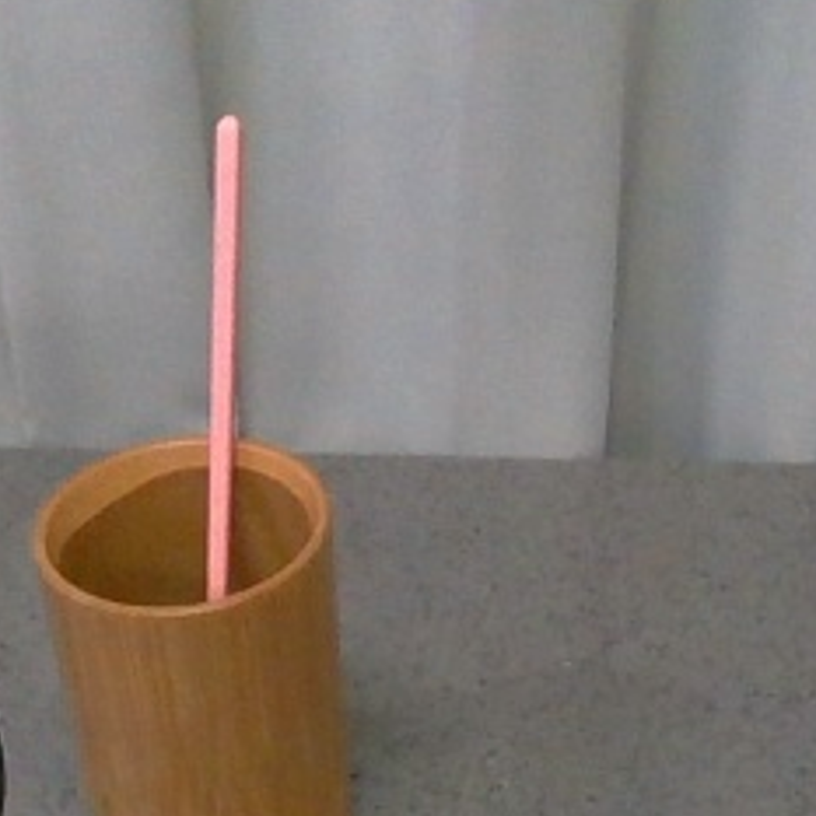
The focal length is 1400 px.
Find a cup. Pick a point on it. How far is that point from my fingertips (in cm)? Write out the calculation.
Where the fingertips would meet: at (540, 726), depth ≈ 10.0 cm
Cup: at (208, 702), depth ≈ 36.7 cm
Ahead = object depth - fingertip depth = 36.7 - 10.0 = 26.7 cm
Right of the fingertips ≈ -6.7 cm
Down from the fingertips ≈ 5.4 cm
Straight-line distance = √(ahead² + right² + down²) = √(26.7² + (-6.7)² + 5.4²) = 28.1 cm
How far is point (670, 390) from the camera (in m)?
0.675
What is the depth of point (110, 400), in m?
0.644
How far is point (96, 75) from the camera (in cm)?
54.9
